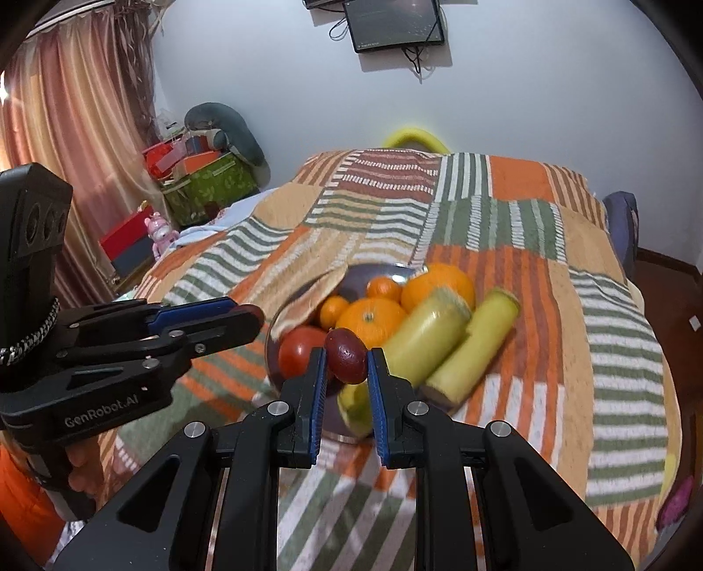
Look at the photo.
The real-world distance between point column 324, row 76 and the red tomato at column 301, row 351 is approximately 137.0 cm.
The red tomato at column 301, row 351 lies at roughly 19.7 cm from the camera.
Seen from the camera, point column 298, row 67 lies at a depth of 101.7 cm.
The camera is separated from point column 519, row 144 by 90.1 cm.
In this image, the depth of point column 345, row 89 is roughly 104.5 cm.
